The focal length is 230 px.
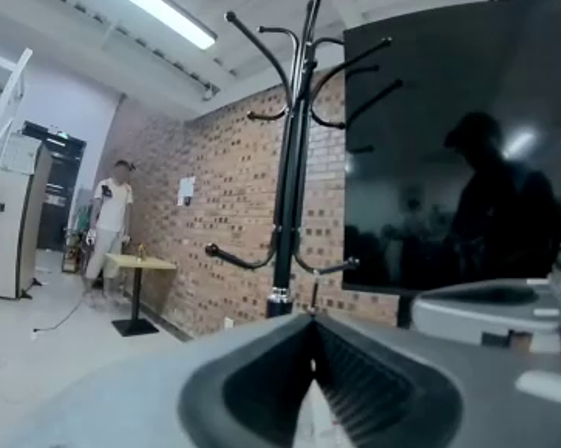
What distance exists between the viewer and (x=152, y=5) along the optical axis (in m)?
1.002

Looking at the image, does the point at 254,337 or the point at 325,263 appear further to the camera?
the point at 325,263

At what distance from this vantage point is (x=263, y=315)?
1.551 m

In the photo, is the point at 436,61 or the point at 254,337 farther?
the point at 436,61

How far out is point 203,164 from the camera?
2.190m

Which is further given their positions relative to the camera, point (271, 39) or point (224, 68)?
point (224, 68)

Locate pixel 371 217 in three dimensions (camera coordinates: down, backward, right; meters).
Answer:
(-0.012, -0.448, 0.184)

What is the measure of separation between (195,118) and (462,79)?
2.714 metres

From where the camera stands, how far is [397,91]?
0.422 metres

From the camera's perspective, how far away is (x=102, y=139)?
4054 mm

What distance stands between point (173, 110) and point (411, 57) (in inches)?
105.61

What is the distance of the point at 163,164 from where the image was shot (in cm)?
269.6

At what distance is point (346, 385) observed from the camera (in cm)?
8.0

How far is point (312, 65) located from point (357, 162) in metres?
0.227

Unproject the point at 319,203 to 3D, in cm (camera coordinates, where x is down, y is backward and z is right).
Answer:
(-12.8, -141.9, 23.9)

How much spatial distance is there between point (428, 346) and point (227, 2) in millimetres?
2224

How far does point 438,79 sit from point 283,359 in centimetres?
55.9

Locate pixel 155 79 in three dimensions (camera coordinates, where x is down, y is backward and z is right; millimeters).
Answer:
(-1432, -1969, -1305)

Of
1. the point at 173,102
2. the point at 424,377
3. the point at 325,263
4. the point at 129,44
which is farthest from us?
the point at 173,102

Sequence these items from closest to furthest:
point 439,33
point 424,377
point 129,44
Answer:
1. point 424,377
2. point 439,33
3. point 129,44

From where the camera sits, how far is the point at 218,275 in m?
1.846

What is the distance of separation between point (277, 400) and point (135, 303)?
2.542 meters

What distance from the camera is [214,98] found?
2299 millimetres
